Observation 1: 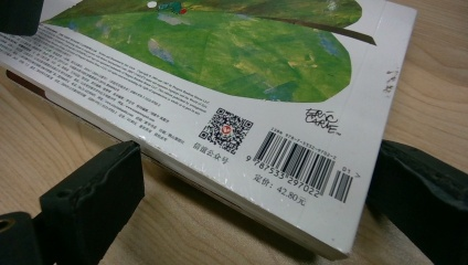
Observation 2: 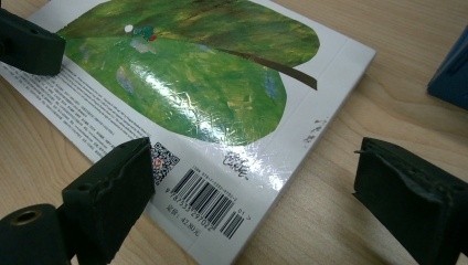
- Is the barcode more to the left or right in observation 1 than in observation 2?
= right
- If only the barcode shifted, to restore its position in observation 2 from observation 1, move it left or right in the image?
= left
